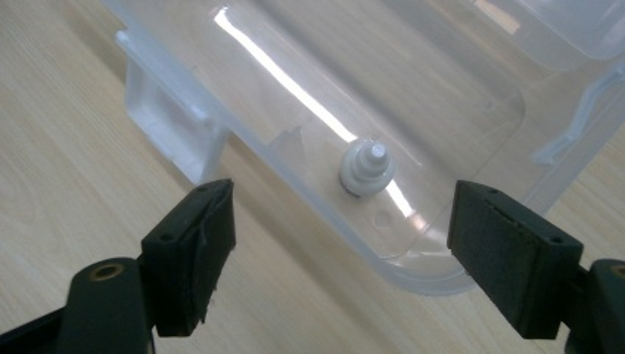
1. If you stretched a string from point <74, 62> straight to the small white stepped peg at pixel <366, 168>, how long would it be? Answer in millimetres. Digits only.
253
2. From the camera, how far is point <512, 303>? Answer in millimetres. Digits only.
74
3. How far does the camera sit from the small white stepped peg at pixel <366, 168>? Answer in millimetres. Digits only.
161
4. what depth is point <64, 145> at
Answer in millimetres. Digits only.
243
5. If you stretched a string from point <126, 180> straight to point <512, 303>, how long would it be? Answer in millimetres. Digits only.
248
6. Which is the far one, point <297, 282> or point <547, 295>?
point <297, 282>
